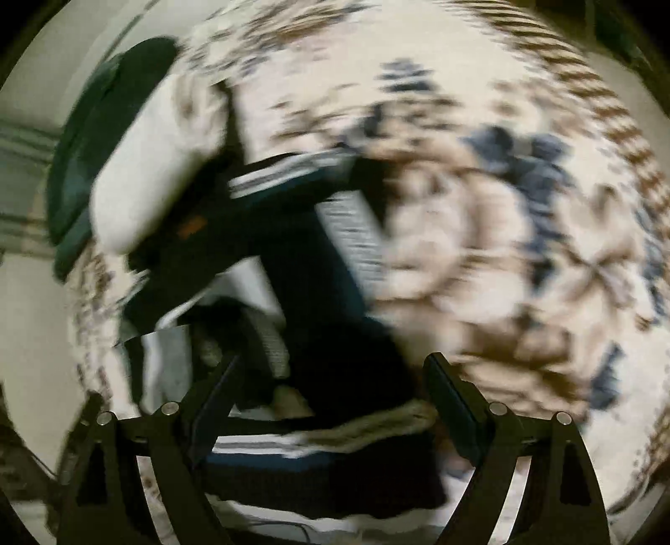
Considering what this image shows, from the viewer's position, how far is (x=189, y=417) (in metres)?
0.065

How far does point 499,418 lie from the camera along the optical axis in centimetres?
6.0

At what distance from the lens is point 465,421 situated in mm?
69
